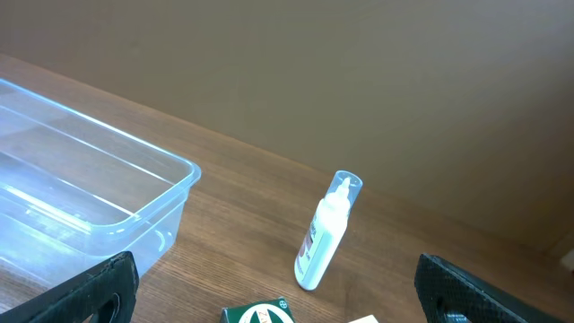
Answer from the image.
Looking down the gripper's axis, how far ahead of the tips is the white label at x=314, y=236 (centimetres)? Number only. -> 18.0
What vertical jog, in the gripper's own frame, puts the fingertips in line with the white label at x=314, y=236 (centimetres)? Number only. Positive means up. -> -13.4
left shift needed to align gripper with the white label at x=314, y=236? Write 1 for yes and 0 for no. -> 0
